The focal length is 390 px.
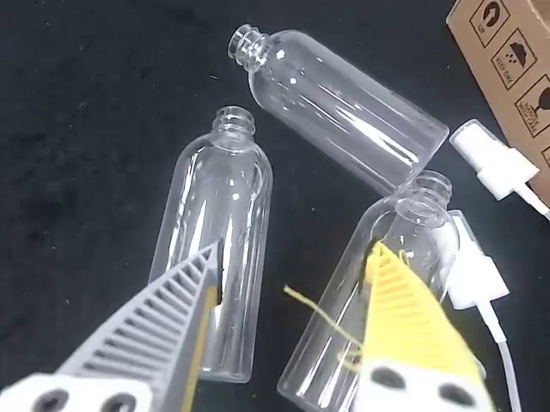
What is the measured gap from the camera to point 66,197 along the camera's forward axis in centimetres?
18.6

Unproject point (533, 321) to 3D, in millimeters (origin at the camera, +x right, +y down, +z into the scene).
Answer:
(125, 56, 181)

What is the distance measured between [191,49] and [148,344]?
0.620 ft

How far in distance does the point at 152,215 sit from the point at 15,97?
0.101 meters

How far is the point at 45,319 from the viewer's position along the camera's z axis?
163mm

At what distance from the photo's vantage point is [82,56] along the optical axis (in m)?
0.221

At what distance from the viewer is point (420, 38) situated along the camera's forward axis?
0.254 meters

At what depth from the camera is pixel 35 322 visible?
162 mm

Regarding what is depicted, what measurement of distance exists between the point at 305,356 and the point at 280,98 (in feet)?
0.391

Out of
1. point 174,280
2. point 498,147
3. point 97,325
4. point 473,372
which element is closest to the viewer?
point 473,372

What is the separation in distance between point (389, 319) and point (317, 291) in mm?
79

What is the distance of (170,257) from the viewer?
159mm

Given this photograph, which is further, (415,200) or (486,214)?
(486,214)

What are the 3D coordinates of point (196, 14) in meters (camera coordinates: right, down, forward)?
(-0.042, -0.116, 0.244)

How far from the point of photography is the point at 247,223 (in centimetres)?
15.9

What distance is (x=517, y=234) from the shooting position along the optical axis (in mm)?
198

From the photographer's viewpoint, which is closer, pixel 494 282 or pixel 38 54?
pixel 494 282

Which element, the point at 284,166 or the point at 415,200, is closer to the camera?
the point at 415,200

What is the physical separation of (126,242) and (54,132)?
0.072 metres

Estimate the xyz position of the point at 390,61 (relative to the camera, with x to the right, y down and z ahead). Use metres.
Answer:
(0.078, -0.086, 0.242)

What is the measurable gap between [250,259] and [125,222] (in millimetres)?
66

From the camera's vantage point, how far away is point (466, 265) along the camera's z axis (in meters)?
0.178

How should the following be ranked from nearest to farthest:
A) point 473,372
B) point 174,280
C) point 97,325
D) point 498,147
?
point 473,372 < point 174,280 < point 97,325 < point 498,147
